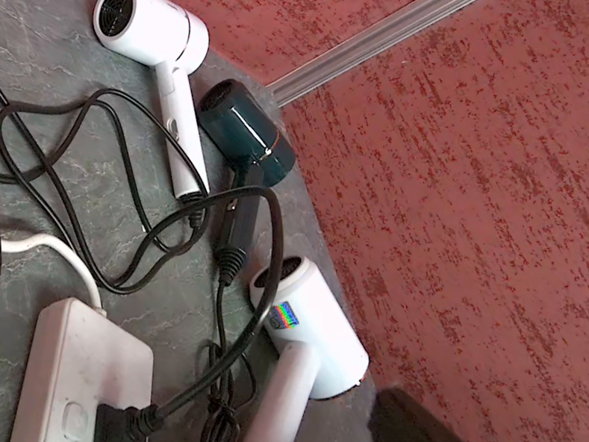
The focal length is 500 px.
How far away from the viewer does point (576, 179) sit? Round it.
The camera is 80 cm from point (576, 179).

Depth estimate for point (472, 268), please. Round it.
Depth: 83 cm.

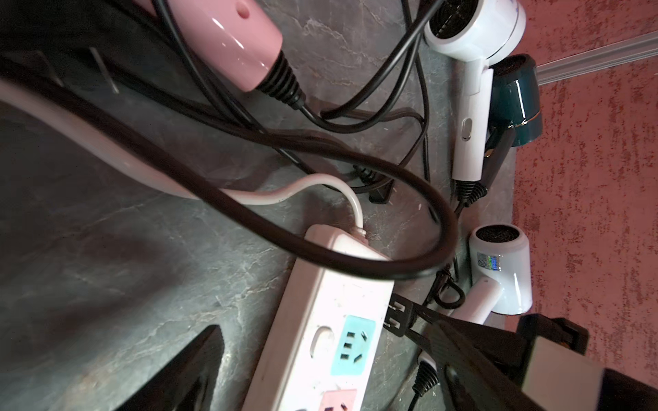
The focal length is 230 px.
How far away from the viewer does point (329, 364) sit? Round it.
The camera is 14 cm from point (329, 364).

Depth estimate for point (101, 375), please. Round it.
Depth: 10 cm.

